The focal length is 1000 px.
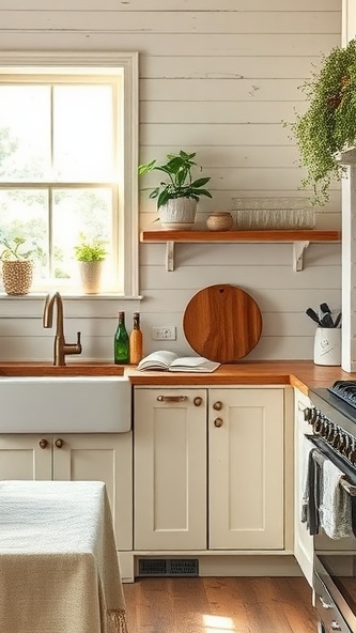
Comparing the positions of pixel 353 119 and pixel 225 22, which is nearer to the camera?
pixel 353 119

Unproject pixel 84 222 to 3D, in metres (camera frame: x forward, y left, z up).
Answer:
(5.03, 0.47, 0.47)

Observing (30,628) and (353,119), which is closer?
(30,628)

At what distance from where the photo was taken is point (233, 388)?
175 inches

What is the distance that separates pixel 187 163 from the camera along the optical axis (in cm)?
469

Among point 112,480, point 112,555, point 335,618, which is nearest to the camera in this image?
point 112,555

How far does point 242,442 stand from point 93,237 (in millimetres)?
1319

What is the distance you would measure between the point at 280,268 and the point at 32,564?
3062 millimetres

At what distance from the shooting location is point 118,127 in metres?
4.97

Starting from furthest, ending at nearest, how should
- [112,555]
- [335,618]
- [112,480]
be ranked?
[112,480]
[335,618]
[112,555]

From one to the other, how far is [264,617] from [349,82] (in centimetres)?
211

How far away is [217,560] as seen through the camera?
461 cm

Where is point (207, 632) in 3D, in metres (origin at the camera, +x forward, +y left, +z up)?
(3.89, -0.11, -1.21)

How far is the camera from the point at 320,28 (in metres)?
4.88

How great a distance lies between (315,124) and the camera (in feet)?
12.5

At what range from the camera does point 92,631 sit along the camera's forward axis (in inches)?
82.9

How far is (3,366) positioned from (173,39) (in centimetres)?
178

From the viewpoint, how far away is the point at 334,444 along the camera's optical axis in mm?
3346

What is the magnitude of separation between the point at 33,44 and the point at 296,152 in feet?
4.54

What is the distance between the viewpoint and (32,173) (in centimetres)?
499

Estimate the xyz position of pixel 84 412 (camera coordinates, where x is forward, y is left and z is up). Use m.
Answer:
(4.32, 0.40, -0.41)

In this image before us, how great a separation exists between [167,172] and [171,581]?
1.87 meters

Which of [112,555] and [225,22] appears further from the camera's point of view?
[225,22]
